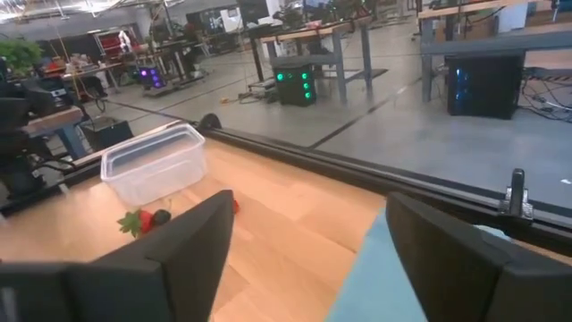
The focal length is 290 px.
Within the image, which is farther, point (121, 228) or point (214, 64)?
point (214, 64)

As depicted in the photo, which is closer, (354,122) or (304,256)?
(304,256)

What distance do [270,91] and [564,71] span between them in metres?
2.90

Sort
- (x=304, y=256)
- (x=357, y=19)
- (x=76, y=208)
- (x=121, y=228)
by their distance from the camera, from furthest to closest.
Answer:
(x=357, y=19)
(x=76, y=208)
(x=121, y=228)
(x=304, y=256)

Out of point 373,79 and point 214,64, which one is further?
point 214,64

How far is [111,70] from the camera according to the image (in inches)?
156.12

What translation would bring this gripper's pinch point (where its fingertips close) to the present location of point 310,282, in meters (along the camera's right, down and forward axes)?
(0.013, 0.099, 0.167)

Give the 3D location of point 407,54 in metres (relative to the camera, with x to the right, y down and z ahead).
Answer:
(1.459, -1.261, 3.435)

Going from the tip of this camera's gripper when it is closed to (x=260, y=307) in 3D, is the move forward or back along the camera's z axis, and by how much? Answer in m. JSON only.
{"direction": "forward", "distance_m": 0.153}

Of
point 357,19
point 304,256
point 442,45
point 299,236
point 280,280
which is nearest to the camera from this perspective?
point 280,280

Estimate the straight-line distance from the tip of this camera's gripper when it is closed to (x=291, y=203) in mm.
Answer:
292

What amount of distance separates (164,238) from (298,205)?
32.9 centimetres

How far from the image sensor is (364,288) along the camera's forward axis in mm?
244

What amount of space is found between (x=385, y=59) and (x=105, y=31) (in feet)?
12.13

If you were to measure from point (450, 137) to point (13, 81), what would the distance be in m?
2.40

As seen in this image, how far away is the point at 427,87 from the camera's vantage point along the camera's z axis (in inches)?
110.36

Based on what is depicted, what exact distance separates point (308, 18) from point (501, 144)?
2.47 m

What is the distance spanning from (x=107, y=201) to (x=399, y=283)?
1.650ft

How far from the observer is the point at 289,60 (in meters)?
3.54

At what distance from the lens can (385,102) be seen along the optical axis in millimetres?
3107

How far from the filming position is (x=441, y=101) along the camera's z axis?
2.80 meters

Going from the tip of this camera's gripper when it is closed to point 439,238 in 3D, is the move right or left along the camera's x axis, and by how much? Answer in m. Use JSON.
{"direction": "right", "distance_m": 0.030}

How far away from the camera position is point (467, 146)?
2003mm

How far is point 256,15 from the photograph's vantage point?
3793 mm

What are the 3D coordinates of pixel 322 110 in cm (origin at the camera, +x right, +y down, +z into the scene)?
(41.1, -55.8, 329.1)

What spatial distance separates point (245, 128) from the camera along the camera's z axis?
333.3 cm

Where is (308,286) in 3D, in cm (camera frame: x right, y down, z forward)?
(2.1, 12.0, 27.1)
